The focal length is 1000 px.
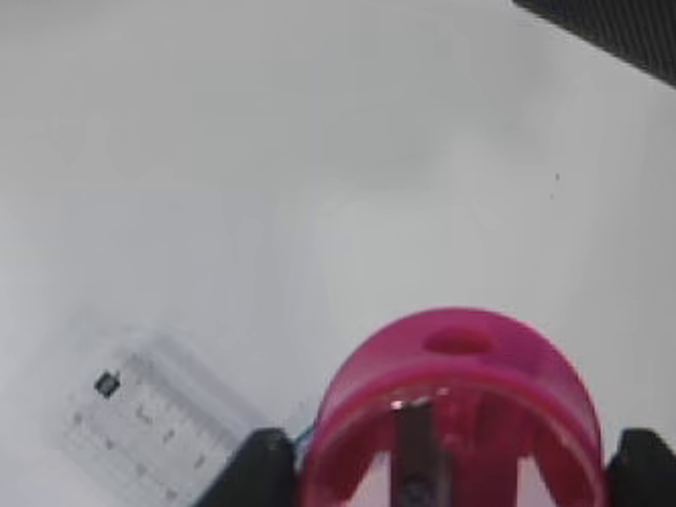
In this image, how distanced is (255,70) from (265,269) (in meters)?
0.056

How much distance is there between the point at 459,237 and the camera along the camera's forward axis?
0.923ft

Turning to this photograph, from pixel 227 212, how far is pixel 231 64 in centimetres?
4.2

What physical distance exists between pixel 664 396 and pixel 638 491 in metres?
0.193

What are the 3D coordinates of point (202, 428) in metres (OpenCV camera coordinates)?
(-0.036, 0.047, 0.274)

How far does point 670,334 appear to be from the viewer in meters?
0.280

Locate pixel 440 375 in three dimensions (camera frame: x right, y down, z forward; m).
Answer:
(0.011, 0.013, 0.105)

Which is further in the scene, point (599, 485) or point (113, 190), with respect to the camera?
point (113, 190)

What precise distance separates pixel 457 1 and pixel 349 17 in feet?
0.104

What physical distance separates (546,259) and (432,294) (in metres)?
0.035

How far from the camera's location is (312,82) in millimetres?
285

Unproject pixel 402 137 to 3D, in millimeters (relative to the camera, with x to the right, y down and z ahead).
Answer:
(18, -33, 284)

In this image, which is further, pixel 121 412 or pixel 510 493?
pixel 121 412

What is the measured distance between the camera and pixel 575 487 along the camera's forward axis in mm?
108

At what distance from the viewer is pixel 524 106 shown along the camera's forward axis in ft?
0.937

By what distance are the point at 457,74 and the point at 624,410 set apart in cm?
10.8

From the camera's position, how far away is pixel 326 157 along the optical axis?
28.3cm

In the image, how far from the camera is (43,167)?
0.921ft

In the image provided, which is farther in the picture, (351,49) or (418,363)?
(351,49)

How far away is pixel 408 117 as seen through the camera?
28.4 cm

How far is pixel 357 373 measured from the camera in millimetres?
113
